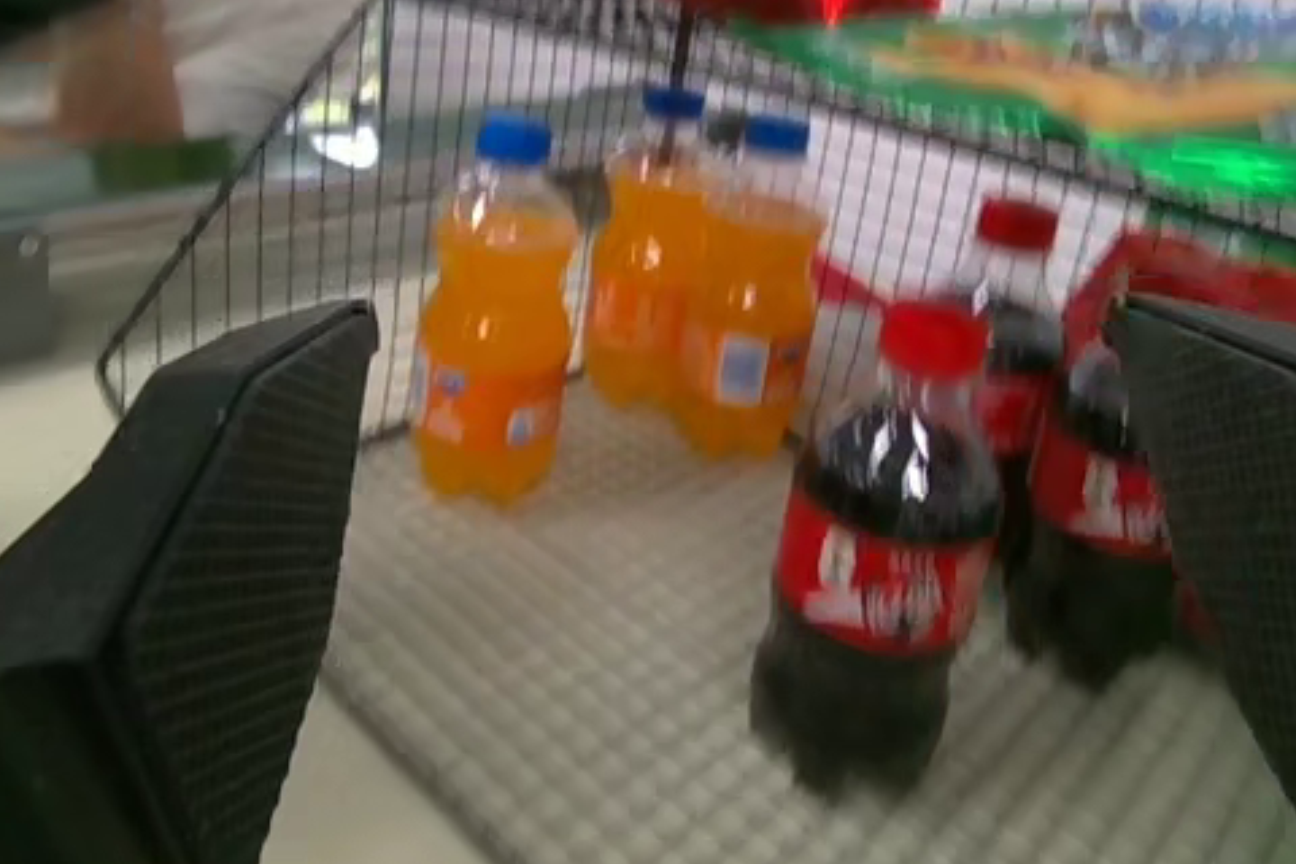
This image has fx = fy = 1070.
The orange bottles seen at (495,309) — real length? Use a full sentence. Based on the photo, the length of the orange bottles seen at (495,309) is estimated at 5.9 in.
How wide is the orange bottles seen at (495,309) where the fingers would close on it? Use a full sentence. Measured across, the orange bottles seen at (495,309) comes to 2.2 in.
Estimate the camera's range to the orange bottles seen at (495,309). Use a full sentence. The orange bottles seen at (495,309) is at a depth of 16.6 in.
